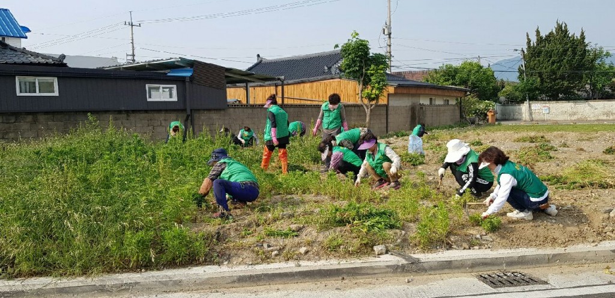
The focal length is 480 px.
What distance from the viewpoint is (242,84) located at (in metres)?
26.8

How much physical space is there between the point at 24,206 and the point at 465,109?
32.6 m

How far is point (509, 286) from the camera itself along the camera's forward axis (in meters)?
4.30

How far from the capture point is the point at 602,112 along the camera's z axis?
39000mm

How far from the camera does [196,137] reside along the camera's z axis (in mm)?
12773

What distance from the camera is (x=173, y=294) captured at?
14.0ft

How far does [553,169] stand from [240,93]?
69.1 ft

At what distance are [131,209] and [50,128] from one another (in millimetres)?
8983

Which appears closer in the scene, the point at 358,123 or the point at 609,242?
the point at 609,242

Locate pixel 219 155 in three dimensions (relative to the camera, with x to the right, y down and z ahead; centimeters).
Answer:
(-113, 8, 611)

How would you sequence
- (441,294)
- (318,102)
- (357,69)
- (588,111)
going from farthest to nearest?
(588,111)
(318,102)
(357,69)
(441,294)

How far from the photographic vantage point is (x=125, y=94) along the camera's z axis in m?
13.4

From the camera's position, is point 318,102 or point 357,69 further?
point 318,102

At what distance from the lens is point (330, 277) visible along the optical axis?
4.51 m

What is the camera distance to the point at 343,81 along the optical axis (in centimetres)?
2461

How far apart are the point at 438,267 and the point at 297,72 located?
1112 inches

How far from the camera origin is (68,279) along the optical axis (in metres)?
4.28

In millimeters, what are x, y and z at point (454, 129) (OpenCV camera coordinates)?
(7251, -945, 23391)

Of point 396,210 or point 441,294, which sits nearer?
point 441,294

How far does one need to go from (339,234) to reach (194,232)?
1.56 m

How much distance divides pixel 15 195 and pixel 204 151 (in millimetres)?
4206

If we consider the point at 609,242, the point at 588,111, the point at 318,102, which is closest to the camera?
the point at 609,242

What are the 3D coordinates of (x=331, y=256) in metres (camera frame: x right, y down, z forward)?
(0.24, 1.08, 4.79)
